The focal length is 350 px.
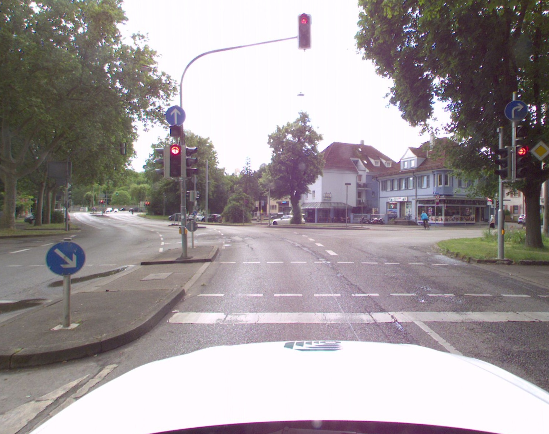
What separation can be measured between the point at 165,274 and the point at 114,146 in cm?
2945

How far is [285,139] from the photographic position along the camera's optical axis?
115 ft

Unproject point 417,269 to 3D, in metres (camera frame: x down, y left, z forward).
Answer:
(1.36, -3.79, 8.88)

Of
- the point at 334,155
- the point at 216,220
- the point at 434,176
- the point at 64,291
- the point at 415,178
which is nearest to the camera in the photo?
the point at 64,291

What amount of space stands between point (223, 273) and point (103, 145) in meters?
28.9

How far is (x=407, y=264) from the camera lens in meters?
9.81

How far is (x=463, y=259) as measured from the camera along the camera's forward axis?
10789mm

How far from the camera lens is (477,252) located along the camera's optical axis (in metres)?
11.5

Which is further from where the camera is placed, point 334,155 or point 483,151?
point 334,155

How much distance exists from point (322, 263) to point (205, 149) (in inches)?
2597

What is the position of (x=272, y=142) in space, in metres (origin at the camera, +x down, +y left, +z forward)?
(-8.29, 0.10, 39.02)

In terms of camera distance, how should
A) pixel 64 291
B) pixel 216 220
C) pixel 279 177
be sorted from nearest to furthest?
pixel 64 291, pixel 279 177, pixel 216 220

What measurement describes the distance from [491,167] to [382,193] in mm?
39817

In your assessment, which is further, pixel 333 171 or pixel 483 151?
pixel 333 171

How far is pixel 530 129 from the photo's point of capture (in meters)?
12.5

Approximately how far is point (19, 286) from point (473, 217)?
46.7m

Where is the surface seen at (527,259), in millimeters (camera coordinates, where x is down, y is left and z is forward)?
(1283, -7740, 9980)

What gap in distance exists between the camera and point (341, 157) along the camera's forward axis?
196 ft

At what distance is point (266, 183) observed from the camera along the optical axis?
3957cm

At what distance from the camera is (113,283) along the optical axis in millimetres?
7962

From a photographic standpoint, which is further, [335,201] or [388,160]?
[388,160]

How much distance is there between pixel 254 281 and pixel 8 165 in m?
24.2

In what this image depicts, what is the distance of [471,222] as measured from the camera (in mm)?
42627
